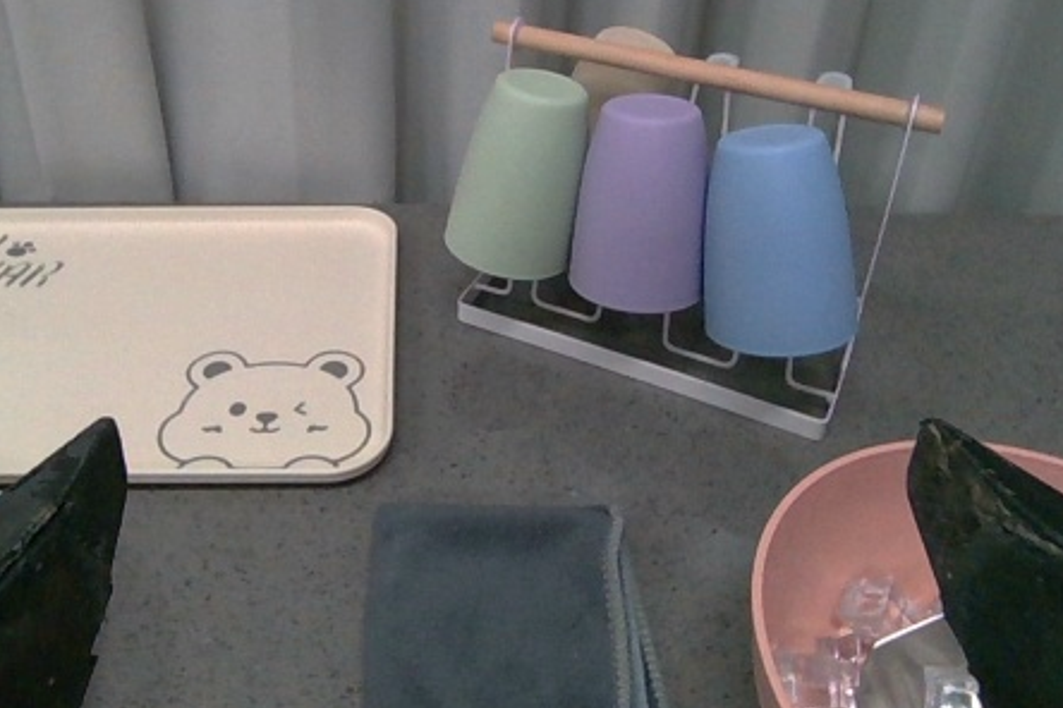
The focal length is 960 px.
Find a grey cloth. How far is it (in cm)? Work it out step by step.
Position in the image: (503, 635)
Edge pixels: (362, 640), (652, 644)
Apparent size = √((652 - 362)² + (644 - 640)²) = 290 px
True size ≈ 12.2 cm
Distance = focal length × true size / apparent size = 960 × 12.2 / 290 = 40.4 cm
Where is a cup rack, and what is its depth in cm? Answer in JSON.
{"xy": [755, 82], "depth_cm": 50.3}
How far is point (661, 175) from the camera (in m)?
0.499
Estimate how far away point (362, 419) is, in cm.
53.0
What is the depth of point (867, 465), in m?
0.368
